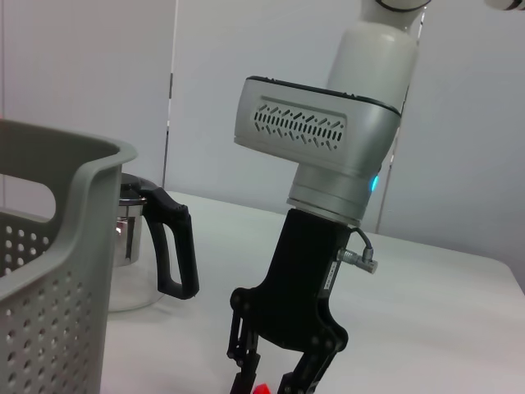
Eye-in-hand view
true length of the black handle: 10.9 centimeters
